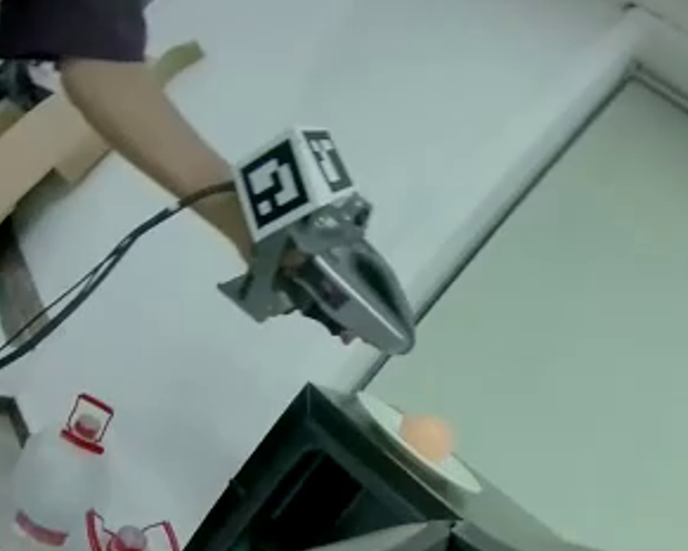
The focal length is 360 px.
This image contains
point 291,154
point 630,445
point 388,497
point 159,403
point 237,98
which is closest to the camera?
point 388,497

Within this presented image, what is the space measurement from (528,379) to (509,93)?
2.730 feet

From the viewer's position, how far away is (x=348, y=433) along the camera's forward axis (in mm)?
255

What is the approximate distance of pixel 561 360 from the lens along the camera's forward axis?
78.7cm

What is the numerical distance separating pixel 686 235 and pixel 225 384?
54.89 inches

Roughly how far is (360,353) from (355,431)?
1.955 feet

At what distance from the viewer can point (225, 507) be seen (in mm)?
276

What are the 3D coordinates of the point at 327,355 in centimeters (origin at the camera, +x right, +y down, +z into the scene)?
(-4.0, 17.7, 80.0)

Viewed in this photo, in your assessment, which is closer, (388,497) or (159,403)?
(388,497)

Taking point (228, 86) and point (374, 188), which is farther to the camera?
point (228, 86)

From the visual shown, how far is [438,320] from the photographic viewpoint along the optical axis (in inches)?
36.40

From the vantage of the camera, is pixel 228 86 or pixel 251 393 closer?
pixel 251 393

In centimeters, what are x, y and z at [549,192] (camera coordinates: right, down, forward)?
(59.9, -27.3, 96.2)

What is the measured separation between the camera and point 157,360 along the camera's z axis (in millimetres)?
971

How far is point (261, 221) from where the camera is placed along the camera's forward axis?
0.294 metres

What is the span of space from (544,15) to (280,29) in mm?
997

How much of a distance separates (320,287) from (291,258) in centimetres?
3.2

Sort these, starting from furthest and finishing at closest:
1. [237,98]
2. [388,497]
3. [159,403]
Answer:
[237,98] > [159,403] > [388,497]

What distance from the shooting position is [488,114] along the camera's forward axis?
0.937m

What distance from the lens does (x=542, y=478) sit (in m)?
0.701

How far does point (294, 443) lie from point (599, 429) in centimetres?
84.2

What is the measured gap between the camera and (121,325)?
3.465 feet

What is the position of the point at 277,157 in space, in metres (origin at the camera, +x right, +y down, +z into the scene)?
(-0.053, -0.093, 0.291)
